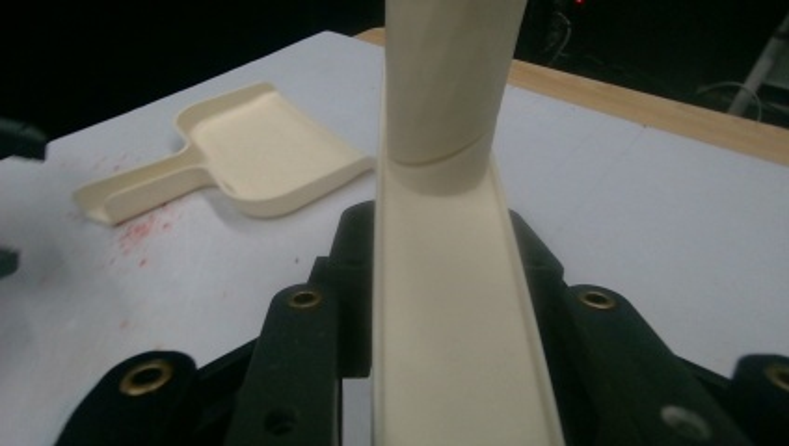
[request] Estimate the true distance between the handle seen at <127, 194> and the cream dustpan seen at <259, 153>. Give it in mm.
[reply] Approximately 98 mm
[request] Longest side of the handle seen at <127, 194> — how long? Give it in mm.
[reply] Approximately 90 mm
